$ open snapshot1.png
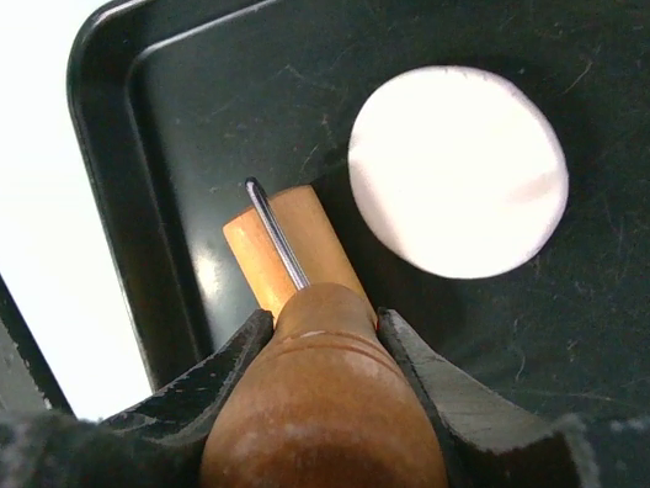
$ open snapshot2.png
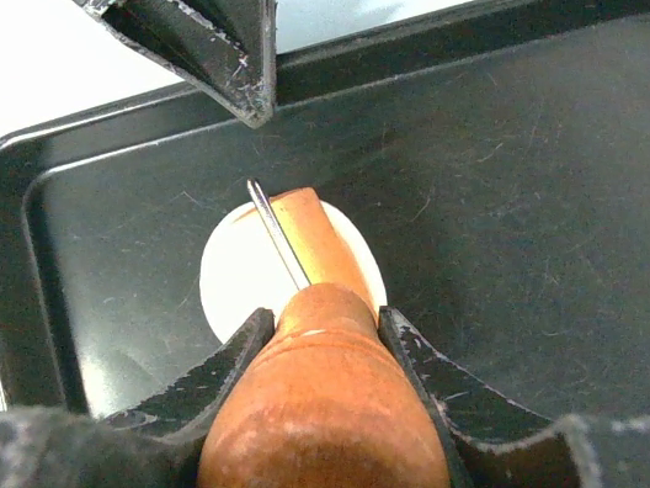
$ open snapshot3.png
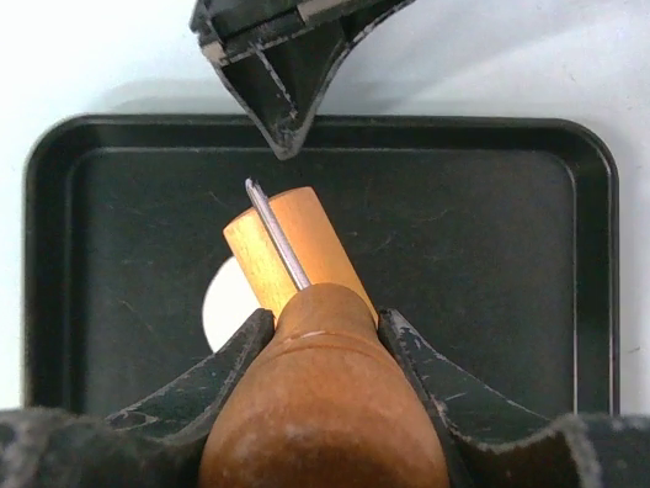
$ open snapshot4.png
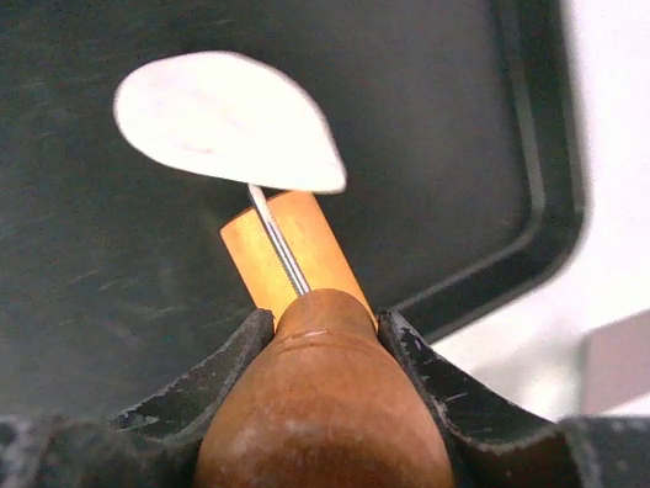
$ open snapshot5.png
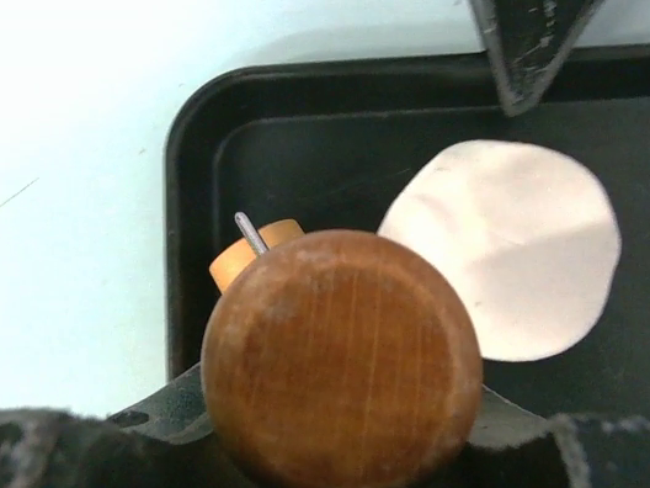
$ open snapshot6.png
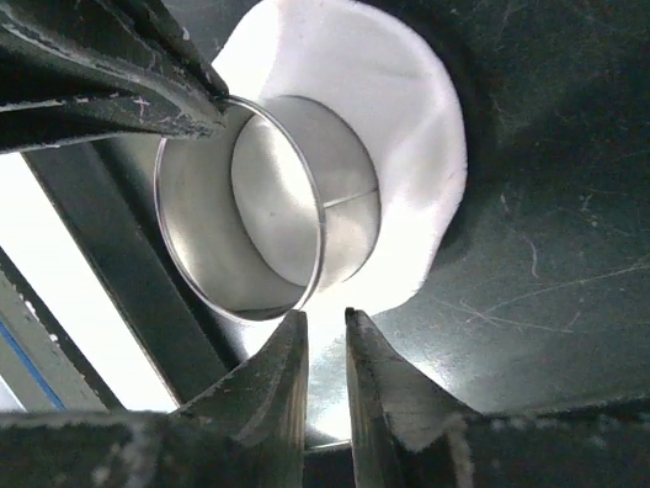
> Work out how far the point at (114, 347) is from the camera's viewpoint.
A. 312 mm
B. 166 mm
A
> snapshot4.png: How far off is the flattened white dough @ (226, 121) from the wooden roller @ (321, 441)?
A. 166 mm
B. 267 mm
A
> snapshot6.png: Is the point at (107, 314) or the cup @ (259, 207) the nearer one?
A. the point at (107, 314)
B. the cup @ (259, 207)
B
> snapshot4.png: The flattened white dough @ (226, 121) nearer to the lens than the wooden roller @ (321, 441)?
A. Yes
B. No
B
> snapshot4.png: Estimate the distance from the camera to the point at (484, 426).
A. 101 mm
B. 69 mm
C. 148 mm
B
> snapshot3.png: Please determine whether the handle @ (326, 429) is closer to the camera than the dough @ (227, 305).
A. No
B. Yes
B
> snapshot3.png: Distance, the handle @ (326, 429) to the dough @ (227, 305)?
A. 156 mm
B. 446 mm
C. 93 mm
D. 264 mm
D
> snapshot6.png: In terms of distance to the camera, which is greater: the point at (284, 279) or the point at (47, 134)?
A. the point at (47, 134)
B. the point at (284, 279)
B
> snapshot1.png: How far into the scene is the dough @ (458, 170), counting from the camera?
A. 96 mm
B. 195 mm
B
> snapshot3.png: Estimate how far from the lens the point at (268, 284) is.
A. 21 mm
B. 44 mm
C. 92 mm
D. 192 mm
D
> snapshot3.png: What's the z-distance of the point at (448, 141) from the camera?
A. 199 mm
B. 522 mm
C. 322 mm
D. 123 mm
C
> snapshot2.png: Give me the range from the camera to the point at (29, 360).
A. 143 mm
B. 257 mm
B
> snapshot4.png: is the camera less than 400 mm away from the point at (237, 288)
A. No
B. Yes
B
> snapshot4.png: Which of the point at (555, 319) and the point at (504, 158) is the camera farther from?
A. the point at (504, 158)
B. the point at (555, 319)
B
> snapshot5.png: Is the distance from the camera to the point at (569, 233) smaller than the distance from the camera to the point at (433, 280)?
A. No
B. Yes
A
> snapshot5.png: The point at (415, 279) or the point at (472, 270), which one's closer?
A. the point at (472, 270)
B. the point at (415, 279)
B
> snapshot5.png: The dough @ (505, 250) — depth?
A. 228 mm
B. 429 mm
A
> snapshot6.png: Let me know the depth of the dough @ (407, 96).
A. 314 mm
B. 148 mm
B
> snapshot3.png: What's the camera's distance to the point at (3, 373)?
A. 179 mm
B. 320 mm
B
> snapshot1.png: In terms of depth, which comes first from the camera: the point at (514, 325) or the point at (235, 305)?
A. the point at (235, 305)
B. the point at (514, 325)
B
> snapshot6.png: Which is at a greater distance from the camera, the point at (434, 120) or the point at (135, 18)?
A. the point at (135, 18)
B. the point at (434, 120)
B
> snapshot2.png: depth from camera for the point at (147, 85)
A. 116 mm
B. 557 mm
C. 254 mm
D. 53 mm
C
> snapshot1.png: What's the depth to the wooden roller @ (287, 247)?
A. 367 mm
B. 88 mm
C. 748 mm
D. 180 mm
D
